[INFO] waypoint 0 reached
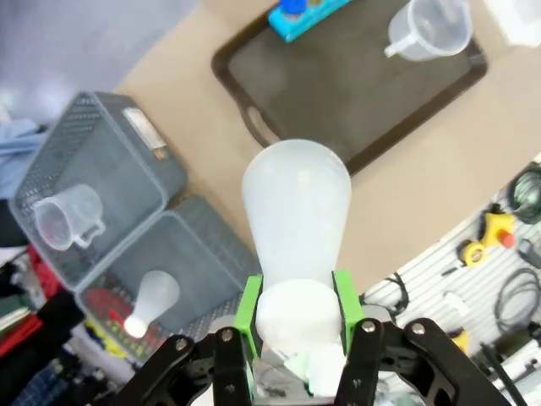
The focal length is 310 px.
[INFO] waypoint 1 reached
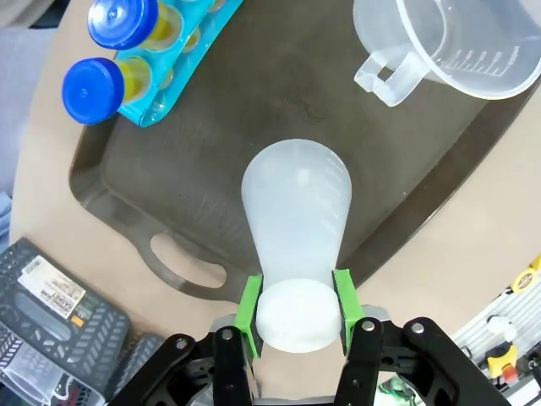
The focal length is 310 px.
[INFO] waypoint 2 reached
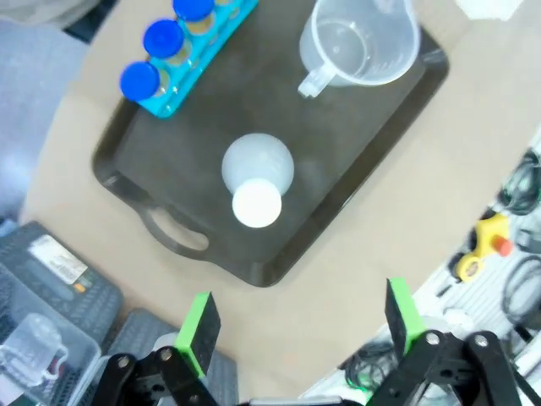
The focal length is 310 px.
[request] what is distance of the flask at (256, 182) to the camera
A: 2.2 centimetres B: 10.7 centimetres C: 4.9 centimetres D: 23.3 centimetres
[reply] D: 23.3 centimetres
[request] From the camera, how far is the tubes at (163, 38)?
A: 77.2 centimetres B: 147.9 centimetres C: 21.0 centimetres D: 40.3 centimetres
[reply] C: 21.0 centimetres
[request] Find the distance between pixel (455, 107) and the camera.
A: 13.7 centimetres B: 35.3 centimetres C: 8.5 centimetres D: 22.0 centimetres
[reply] B: 35.3 centimetres
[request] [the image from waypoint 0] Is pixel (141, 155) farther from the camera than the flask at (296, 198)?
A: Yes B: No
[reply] A: Yes
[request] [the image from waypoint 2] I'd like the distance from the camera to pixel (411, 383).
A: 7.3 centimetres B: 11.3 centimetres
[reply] A: 7.3 centimetres
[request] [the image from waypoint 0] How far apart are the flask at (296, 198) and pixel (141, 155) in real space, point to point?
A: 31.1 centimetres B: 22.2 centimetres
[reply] A: 31.1 centimetres
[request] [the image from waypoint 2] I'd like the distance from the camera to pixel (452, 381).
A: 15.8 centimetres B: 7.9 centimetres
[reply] B: 7.9 centimetres
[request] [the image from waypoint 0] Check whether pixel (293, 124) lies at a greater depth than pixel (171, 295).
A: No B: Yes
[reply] A: No
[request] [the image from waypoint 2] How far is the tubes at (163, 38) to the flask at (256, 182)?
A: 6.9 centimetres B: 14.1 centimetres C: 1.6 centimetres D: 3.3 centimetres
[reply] B: 14.1 centimetres
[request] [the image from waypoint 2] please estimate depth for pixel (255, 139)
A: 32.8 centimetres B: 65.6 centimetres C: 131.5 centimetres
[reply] A: 32.8 centimetres
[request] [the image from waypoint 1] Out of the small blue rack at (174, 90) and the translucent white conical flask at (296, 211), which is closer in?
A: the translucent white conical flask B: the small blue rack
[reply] A: the translucent white conical flask
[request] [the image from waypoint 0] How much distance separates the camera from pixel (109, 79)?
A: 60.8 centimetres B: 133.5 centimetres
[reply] B: 133.5 centimetres
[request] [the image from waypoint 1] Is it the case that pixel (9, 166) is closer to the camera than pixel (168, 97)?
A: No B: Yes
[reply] A: No
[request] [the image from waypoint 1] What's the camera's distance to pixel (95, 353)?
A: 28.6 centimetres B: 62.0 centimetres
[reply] A: 28.6 centimetres
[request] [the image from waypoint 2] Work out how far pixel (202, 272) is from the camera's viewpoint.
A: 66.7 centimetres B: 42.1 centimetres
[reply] B: 42.1 centimetres
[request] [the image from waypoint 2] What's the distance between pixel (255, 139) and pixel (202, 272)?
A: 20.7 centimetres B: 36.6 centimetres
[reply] A: 20.7 centimetres
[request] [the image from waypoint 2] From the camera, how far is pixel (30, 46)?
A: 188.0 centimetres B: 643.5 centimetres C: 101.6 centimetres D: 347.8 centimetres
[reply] C: 101.6 centimetres
